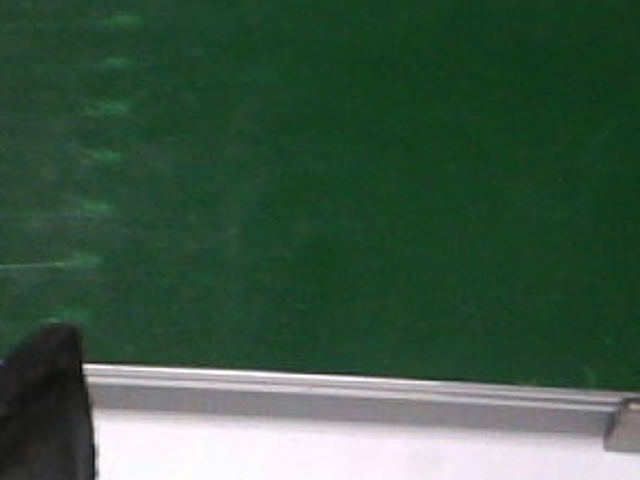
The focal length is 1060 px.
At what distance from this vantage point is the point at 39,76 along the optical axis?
0.315m

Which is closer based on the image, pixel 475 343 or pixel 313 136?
pixel 475 343

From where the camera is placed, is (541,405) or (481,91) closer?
(541,405)

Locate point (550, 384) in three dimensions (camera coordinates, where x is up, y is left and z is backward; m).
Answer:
(-0.036, -0.058, -0.271)

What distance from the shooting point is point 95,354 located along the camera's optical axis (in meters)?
0.288

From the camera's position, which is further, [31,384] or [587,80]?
[587,80]

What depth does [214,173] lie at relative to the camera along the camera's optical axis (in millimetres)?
299

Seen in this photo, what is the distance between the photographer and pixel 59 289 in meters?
0.294

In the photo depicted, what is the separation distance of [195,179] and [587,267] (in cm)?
11.0

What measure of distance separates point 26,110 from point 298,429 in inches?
5.08

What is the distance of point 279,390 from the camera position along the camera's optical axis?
283 millimetres

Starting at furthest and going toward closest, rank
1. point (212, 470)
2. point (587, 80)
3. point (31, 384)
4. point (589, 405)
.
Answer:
point (212, 470) > point (587, 80) > point (589, 405) > point (31, 384)

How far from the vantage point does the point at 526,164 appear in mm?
288

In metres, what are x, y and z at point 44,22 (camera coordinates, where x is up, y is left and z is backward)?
(0.065, 0.083, -0.320)

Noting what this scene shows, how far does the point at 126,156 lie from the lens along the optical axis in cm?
30.4

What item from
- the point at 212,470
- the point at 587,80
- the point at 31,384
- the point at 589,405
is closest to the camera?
the point at 31,384

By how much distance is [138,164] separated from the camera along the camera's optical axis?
0.994ft

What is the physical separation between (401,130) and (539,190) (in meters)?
0.042

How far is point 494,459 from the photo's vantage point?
1.098 feet

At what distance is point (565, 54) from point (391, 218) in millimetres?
70

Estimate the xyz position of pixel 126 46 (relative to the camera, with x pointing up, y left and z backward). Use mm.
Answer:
(57, 58, -315)

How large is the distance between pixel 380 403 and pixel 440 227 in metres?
0.048

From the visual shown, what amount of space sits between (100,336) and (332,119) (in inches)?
3.36
